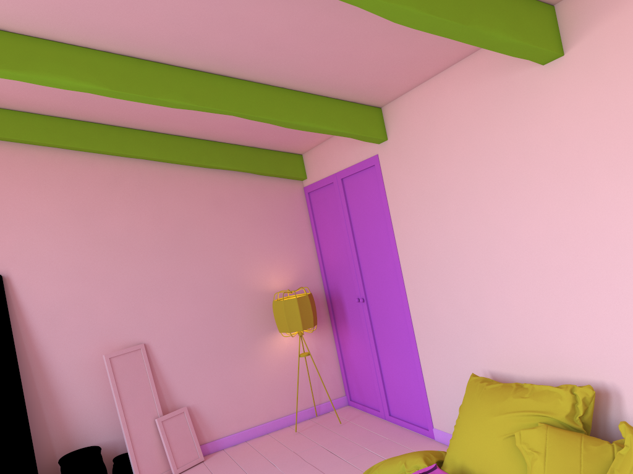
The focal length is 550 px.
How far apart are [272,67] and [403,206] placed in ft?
5.18

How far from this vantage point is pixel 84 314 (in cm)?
529

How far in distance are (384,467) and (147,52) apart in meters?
3.34

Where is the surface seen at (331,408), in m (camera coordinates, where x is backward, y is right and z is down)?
(-6.23, 0.17, 1.89)

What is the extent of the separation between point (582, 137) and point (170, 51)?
266 centimetres

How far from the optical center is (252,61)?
12.6 ft

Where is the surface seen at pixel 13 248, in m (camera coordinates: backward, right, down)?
(-5.09, -2.81, 0.05)

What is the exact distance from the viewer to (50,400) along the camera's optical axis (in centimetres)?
511

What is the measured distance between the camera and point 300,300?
5.66m

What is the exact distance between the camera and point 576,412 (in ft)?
10.1

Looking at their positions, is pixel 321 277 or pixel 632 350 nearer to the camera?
pixel 632 350

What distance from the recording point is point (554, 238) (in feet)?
10.8

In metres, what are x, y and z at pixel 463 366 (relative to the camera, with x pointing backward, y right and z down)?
(-4.29, 1.15, 0.97)

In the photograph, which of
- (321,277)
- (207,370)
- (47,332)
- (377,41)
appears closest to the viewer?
(377,41)

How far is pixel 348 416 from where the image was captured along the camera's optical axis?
593 cm

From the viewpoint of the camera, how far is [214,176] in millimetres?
5925

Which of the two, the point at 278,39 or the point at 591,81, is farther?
the point at 278,39

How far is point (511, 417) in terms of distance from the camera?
3.23 meters

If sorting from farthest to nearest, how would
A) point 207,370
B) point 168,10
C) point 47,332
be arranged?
point 207,370
point 47,332
point 168,10

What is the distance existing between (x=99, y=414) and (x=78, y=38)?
11.4 feet

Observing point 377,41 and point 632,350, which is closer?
point 632,350

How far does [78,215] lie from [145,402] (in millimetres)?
1928

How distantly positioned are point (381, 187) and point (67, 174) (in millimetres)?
3035
